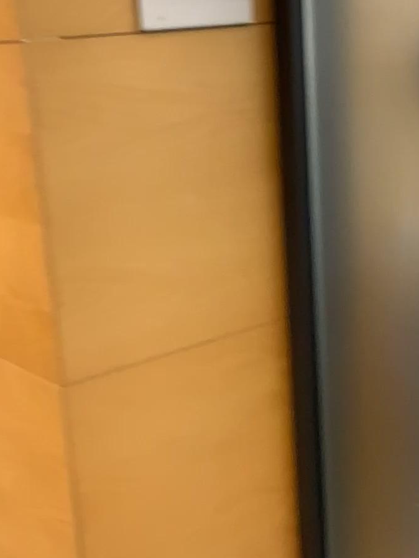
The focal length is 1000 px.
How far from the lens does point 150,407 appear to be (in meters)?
1.59

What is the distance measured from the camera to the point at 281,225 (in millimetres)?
1673

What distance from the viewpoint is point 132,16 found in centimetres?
145

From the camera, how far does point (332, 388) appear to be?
1.74m

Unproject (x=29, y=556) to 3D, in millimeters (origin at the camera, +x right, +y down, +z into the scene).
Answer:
(-320, 494, 1781)

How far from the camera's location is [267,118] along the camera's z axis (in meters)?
1.62

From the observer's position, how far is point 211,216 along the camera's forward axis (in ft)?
5.24

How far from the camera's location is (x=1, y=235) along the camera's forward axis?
163cm

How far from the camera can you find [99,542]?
61.9 inches

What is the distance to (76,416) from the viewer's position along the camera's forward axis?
60.6 inches

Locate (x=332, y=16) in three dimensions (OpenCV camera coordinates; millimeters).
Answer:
(196, -420, 1593)
